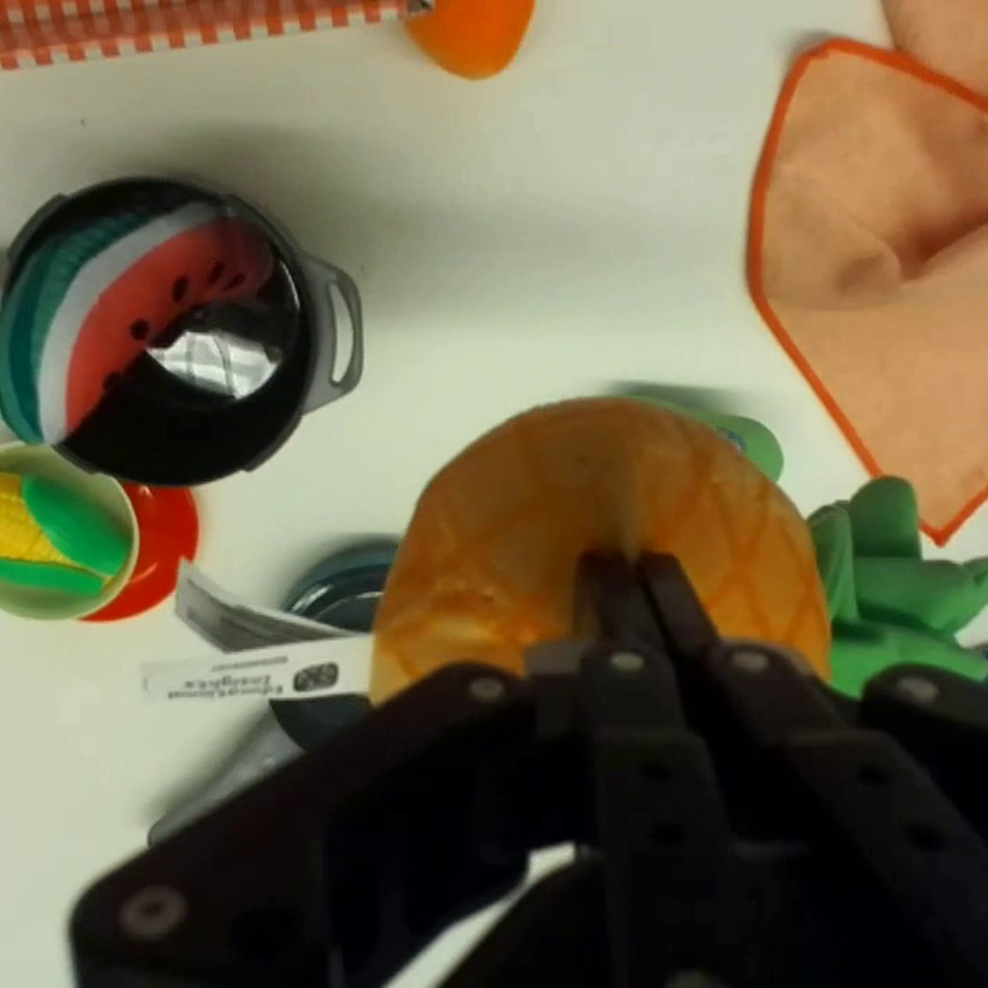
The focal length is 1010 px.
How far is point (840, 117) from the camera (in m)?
0.441
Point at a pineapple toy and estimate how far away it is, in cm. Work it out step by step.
Pixel: (598, 475)
Edge pixels: (398, 553), (807, 531)
Size in the image = √((807 - 398)² + (553 - 531)²) = 410 px
Actual size ≈ 7.3 cm
Distance = focal length × actual size / size in the image = 1010 × 7.3 / 410 = 18.0 cm
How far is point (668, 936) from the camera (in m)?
0.075
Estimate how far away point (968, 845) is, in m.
0.088
